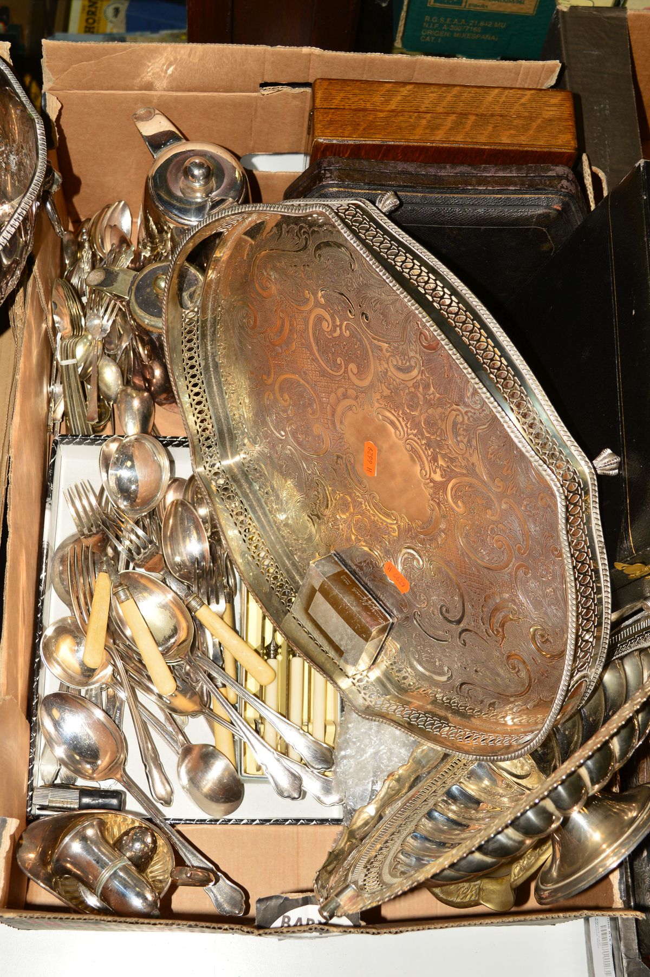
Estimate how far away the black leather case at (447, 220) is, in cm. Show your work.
Endpoints: (283, 197), (586, 207)
Real span ≈ 30.2 cm
Apparent span = √((586 − 283)² + (207 − 197)²) = 303 px
Focal length ≈ 800 px
Depth = focal length × real span ÷ apparent span = 800 × 30.2 ÷ 303 = 79.7 cm
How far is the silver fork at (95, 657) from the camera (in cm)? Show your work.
Endpoints: (90, 547), (152, 794)
Real span ≈ 25.8 cm
Apparent span = √((152 − 90)² + (794 − 547)²) = 255 px
Depth = focal length × real span ÷ apparent span = 800 × 25.8 ÷ 255 = 80.9 cm
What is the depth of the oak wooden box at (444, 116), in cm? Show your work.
Endpoints: (311, 120), (575, 126)
Real span ≈ 26.6 cm
Apparent span = √((575 − 311)² + (126 − 120)²) = 264 px
Depth = focal length × real span ÷ apparent span = 800 × 26.6 ÷ 264 = 80.6 cm
